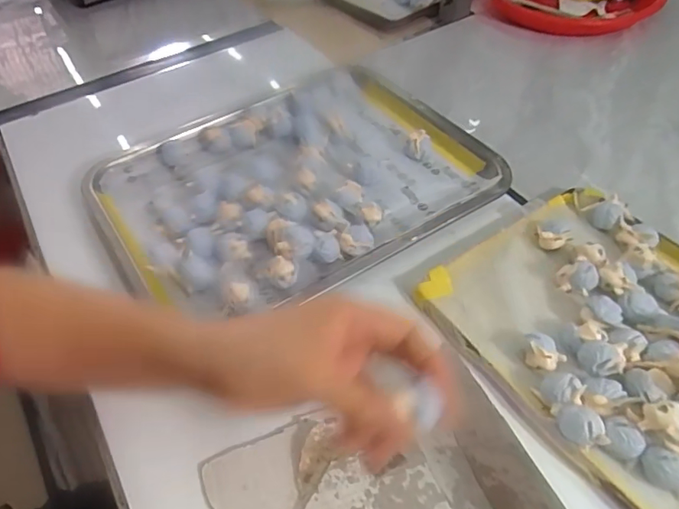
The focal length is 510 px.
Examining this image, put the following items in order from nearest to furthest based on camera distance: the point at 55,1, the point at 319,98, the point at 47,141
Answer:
the point at 319,98, the point at 55,1, the point at 47,141

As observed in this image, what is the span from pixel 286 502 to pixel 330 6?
0.698 metres

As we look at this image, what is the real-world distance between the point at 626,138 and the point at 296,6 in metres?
0.512

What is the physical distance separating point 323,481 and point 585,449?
0.540 ft

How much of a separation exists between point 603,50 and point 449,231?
402 mm

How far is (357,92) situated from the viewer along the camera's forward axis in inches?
23.67

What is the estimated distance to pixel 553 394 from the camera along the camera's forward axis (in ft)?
1.168

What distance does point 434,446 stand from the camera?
34.5cm

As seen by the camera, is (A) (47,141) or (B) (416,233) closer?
(B) (416,233)

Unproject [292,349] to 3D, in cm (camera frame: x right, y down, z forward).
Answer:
(-2.4, 4.7, 25.2)

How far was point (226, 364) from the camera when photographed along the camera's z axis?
25.2 centimetres

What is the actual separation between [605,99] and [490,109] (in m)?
0.135

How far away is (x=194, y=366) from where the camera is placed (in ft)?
0.849

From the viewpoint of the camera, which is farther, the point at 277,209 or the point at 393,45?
the point at 393,45

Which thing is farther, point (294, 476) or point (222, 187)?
point (222, 187)

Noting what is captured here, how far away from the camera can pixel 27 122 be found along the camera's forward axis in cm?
100.4

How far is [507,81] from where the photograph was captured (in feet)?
2.006

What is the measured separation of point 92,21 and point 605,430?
0.916 metres

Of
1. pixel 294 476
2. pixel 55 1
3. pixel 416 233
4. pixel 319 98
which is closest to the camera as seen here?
pixel 294 476

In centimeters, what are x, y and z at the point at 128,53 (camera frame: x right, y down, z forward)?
(-38.5, -36.7, 88.5)

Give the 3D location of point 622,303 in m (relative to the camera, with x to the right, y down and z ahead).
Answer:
(0.203, 0.035, 0.400)

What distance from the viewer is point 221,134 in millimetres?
526

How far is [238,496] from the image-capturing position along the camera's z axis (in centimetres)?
31.6
